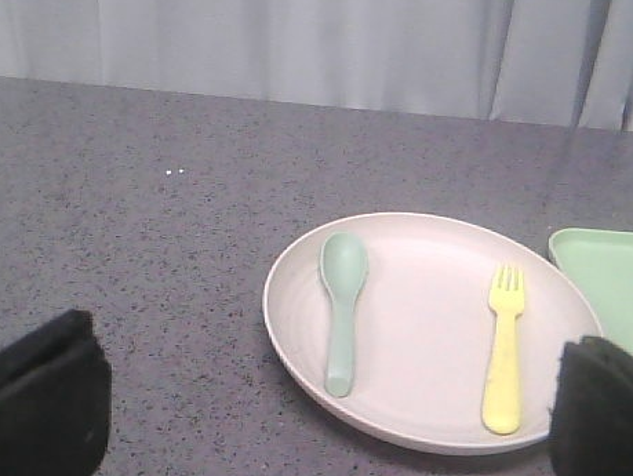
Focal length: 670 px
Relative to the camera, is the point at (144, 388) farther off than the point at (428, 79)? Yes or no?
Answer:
no
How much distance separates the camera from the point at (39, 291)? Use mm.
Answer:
About 476 millimetres from the camera.
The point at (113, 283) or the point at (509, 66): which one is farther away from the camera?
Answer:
The point at (509, 66) is further away.
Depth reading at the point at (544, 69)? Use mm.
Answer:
Depth: 753 millimetres.
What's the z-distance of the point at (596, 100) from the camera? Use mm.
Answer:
Roughly 775 millimetres from the viewpoint.
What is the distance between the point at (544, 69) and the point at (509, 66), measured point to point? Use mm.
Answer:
Roughly 40 millimetres.
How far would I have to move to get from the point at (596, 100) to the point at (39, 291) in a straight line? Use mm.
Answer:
628 millimetres or so.
